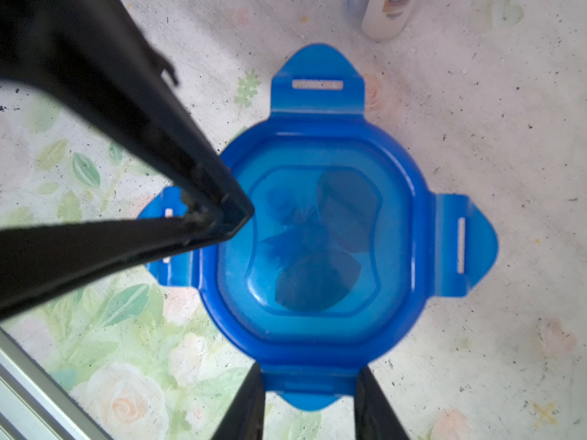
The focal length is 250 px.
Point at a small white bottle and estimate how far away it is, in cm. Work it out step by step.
Position in the image: (385, 17)
Edges: (362, 20), (407, 20)
Size in pixels = 407 − 362 = 45 px
True size ≈ 4.2 cm
Distance = focal length × true size ÷ size in pixels = 250 × 4.2 ÷ 45 = 23.3 cm
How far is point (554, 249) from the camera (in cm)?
23.4
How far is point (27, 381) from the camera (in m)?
0.226
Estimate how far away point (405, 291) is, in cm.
10.3
